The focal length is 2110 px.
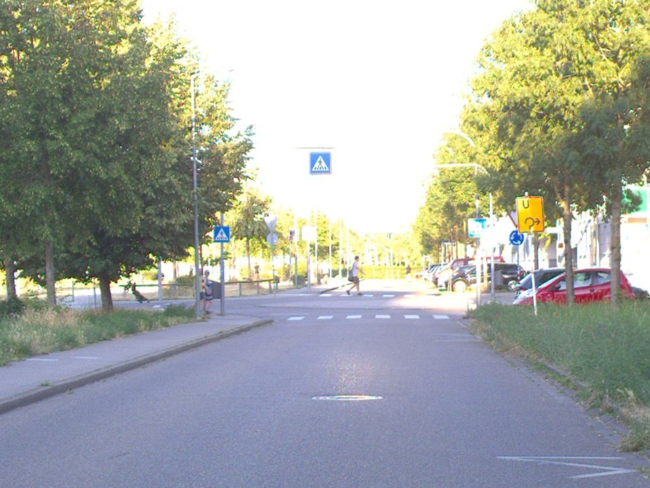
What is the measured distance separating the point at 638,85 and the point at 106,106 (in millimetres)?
10991

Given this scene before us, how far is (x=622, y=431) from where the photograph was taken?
731 inches

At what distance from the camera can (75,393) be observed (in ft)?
82.3

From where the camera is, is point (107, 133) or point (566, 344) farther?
point (107, 133)

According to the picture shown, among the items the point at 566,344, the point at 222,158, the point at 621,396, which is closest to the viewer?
the point at 621,396

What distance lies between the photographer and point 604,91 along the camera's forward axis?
4438 centimetres

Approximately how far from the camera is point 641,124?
43.0 meters

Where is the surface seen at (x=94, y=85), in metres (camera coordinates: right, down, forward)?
(-4.79, -3.25, 43.98)

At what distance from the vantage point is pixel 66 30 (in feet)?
142

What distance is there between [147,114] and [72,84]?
197 centimetres

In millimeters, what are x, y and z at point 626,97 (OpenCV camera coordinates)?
(5985, -2887, 41758)

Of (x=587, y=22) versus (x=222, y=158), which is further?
(x=222, y=158)

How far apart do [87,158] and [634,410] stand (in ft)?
81.4

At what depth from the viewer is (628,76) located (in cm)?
4112

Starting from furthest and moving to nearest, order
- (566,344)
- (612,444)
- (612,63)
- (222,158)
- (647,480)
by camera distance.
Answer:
(222,158) > (612,63) > (566,344) > (612,444) > (647,480)

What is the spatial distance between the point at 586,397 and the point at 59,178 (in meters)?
23.5

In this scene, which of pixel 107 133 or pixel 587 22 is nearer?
pixel 587 22

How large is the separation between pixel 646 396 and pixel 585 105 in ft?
83.3

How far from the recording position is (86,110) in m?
43.2

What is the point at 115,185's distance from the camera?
44173mm

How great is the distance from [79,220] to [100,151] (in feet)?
6.88

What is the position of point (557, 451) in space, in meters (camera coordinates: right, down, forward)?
(1.84, 1.63, 16.57)

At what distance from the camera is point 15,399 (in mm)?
22594
